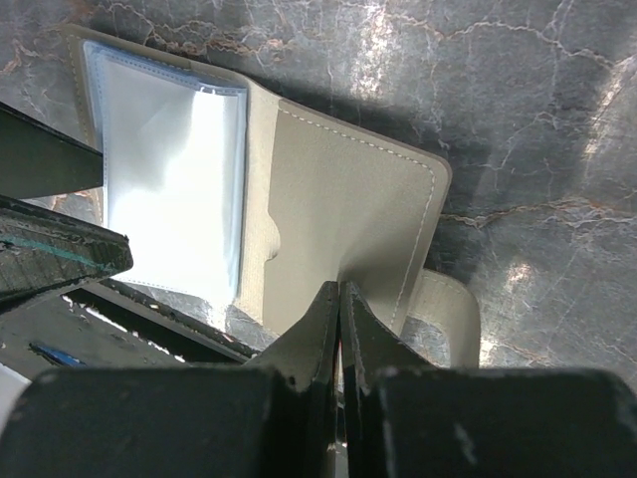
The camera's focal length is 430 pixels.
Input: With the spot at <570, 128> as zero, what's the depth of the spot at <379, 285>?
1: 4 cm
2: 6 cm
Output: 1
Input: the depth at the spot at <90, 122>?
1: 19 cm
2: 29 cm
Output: 1
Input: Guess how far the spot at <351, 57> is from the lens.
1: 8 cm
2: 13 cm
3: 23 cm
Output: 2
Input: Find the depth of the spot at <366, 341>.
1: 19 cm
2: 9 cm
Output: 2
